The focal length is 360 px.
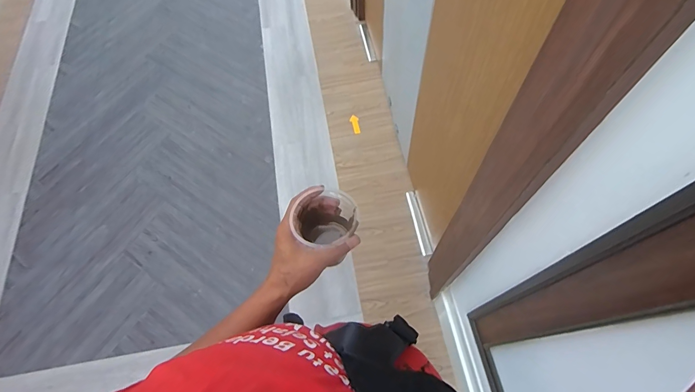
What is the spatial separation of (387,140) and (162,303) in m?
1.253

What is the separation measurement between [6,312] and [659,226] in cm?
201.8

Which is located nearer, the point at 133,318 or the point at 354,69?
the point at 133,318

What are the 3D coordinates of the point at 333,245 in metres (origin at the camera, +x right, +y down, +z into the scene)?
(-0.017, 0.064, 0.457)

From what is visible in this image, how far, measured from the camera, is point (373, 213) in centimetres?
163.5

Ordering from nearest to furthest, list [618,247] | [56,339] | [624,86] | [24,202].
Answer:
[624,86] < [618,247] < [56,339] < [24,202]

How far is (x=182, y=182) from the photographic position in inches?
67.76

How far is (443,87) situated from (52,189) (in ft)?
6.069

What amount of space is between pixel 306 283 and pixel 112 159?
5.727 feet

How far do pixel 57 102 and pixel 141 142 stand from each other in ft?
1.936

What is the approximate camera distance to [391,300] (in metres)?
1.459

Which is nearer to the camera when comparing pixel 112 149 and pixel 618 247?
pixel 618 247

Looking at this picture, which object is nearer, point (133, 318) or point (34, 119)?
point (133, 318)

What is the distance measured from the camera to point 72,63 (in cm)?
200.8

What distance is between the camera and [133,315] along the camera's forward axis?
1453 millimetres

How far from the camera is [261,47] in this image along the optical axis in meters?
2.072

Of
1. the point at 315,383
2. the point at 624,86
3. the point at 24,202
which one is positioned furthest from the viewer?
the point at 24,202

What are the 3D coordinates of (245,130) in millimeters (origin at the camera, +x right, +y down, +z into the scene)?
(-534, -342, 1859)

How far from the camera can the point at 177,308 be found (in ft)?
4.849

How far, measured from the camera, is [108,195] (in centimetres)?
168.4

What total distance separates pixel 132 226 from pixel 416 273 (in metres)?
1.280

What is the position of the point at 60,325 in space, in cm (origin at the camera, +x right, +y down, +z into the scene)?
(-114.1, 51.5, 141.6)

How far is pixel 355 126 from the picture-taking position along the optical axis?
180.8cm
